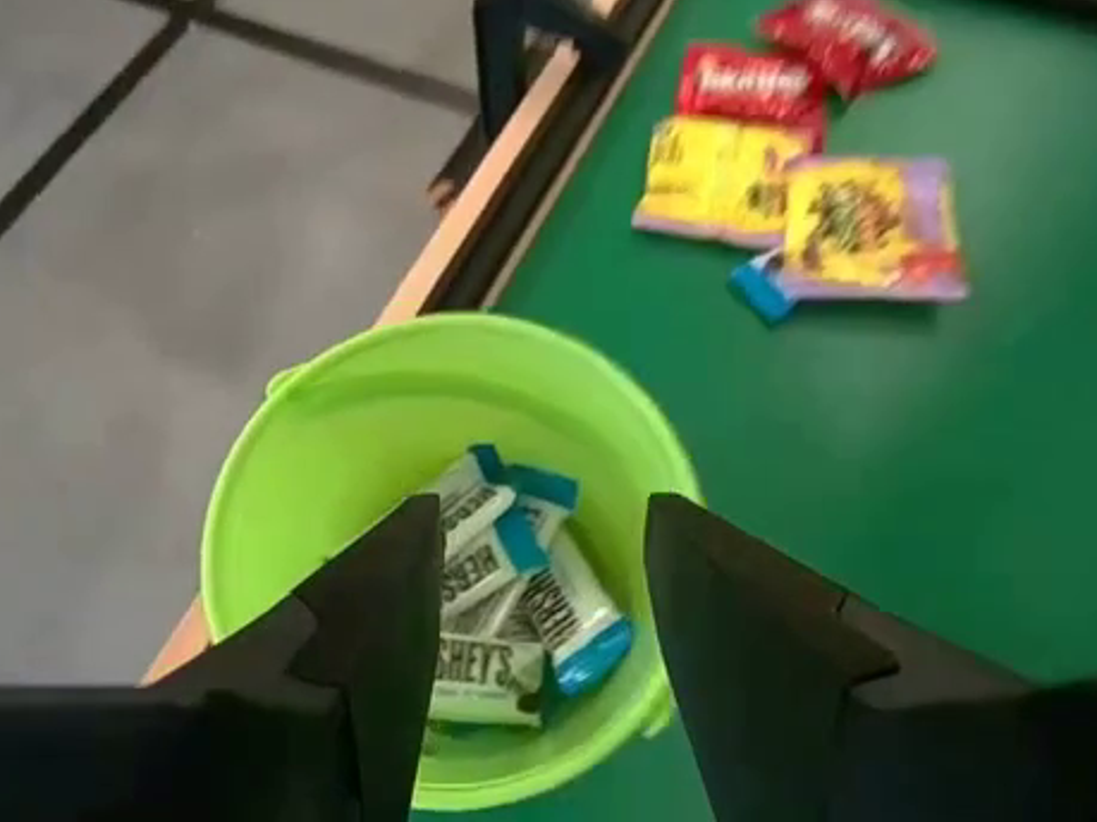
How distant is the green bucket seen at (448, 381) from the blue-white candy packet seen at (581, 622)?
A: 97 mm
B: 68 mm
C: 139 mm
A
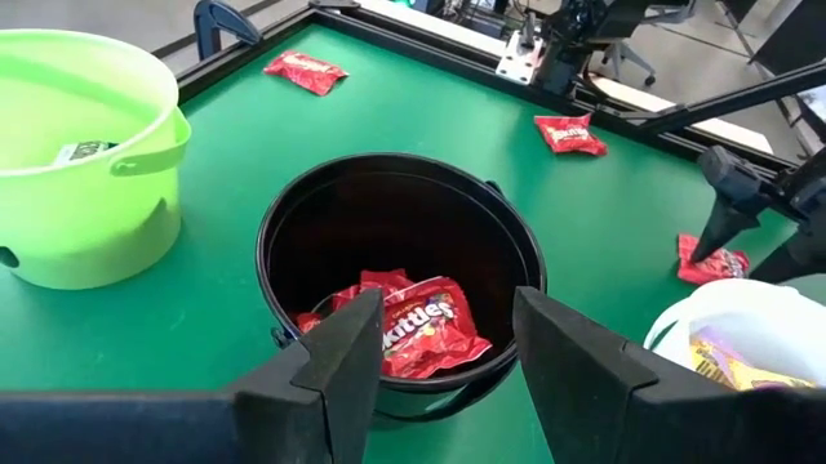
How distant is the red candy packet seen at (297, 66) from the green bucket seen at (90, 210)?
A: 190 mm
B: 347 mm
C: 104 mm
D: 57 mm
B
